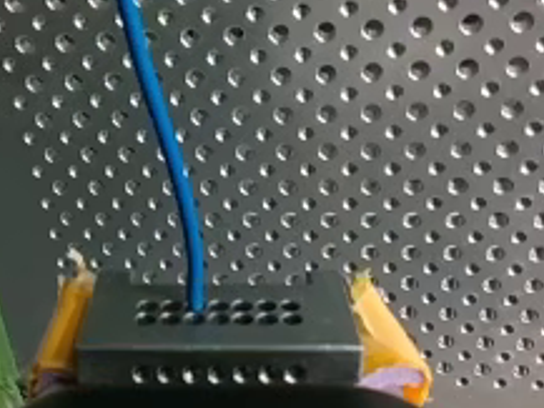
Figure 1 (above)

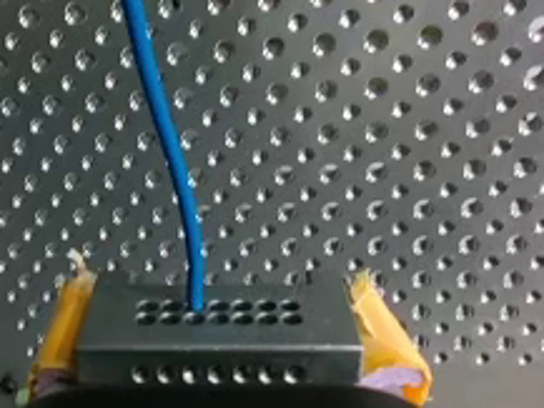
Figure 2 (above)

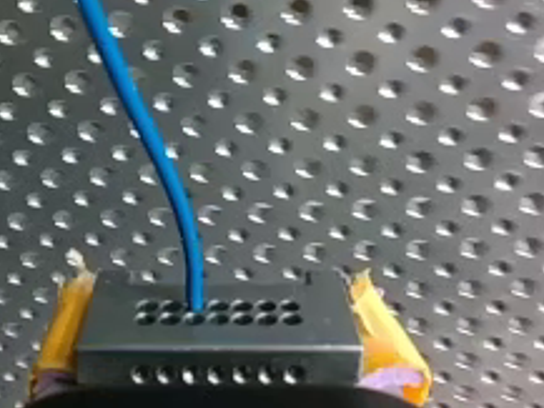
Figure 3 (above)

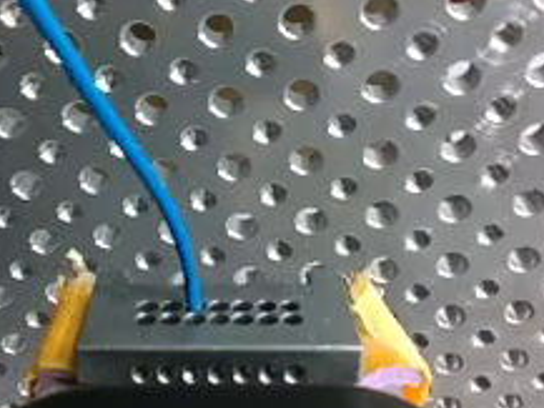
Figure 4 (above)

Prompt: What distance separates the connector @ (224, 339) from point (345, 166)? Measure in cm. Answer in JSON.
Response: {"estimate_cm": 10.9}

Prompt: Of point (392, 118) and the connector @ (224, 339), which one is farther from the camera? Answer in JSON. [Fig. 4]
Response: {"estimate": "point (392, 118)"}

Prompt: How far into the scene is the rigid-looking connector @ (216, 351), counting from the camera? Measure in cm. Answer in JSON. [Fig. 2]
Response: {"estimate_cm": 10.8}

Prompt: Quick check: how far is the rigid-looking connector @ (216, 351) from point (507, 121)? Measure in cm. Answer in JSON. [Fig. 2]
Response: {"estimate_cm": 24.0}

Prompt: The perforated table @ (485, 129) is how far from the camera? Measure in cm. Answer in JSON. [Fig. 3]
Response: {"estimate_cm": 27.3}

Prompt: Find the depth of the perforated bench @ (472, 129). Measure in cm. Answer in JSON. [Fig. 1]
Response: {"estimate_cm": 35.2}

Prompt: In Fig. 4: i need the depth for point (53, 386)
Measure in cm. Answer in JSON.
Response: {"estimate_cm": 11.0}

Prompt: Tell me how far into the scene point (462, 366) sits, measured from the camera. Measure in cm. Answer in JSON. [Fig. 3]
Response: {"estimate_cm": 33.9}

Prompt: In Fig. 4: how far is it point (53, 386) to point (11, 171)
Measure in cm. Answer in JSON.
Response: {"estimate_cm": 11.4}

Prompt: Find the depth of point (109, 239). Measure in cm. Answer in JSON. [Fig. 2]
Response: {"estimate_cm": 36.8}

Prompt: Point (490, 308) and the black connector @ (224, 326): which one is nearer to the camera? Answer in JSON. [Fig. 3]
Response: {"estimate": "black connector @ (224, 326)"}

